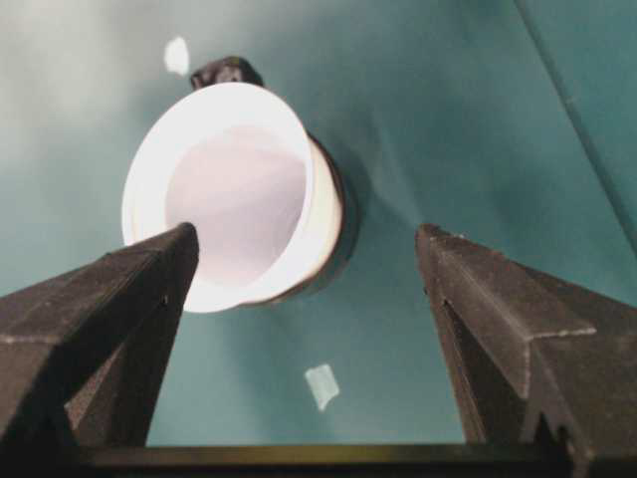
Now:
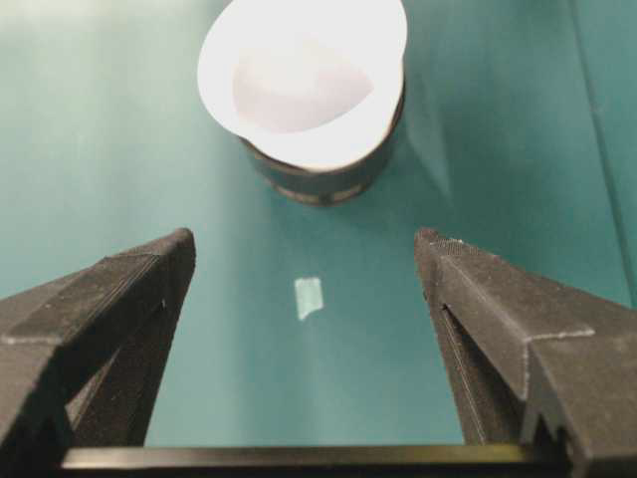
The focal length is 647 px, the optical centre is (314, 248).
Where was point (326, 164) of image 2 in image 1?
[284, 286]
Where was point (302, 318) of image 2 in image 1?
[322, 408]
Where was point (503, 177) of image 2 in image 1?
[486, 204]
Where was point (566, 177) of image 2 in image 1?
[555, 184]
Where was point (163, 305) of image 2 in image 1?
on the gripper
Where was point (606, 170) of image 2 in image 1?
[597, 163]
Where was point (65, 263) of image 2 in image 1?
hidden
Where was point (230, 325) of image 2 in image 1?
[256, 434]
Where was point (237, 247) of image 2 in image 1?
[239, 355]
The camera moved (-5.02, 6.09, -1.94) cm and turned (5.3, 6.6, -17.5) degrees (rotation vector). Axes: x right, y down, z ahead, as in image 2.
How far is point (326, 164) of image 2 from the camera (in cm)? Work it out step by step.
In image 1: (284, 286)
Lens distortion: small
Without the rotation = (284, 286) rotated by (-5.3, -6.6, 17.5) degrees = (190, 324)
Shift in y = 324 − 164 = 160 px
Pixels from centre = 324 − 248 = 76 px
Depth = (focal length × move down − pixels from centre × move ahead) ÷ shift = (647 × 6.09 − 76 × (-1.94)) ÷ 160 = (3940.23 − (-147.44)) ÷ 160 = 4087.67 ÷ 160 = 25.5 cm
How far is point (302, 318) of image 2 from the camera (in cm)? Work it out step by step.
In image 1: (322, 408)
Lens distortion: small
Without the rotation = (322, 408) rotated by (-5.3, -6.6, 17.5) degrees = (188, 457)
Shift in y = 457 − 318 = 139 px
Pixels from centre = 457 − 248 = 209 px
Depth = (focal length × move down − pixels from centre × move ahead) ÷ shift = (647 × 6.09 − 209 × (-1.94)) ÷ 139 = (3940.23 − (-405.46)) ÷ 139 = 4345.69 ÷ 139 = 31.3 cm
